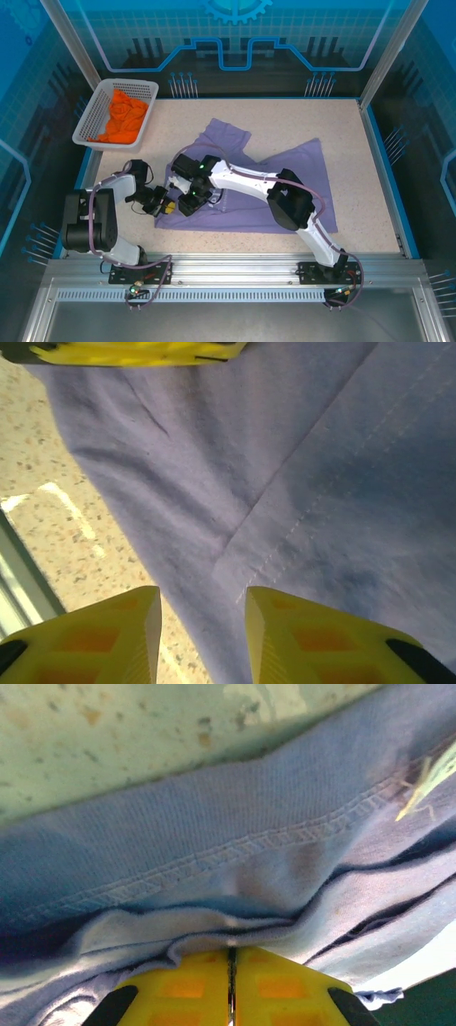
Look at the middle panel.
> Where along the depth axis is the shirt at pixel x=340, y=432, counting from the camera? Measure in cm. Roughly is fine.
12
> For alignment with the shirt at pixel x=340, y=432, what lateral step should the arm take? Measure in cm. Roughly is fine.
right: 5
> Relative to the claw's center line in the wrist camera, how far up or down is the shirt at pixel x=340, y=432? Measure in cm. Roughly is fine.
up: 3
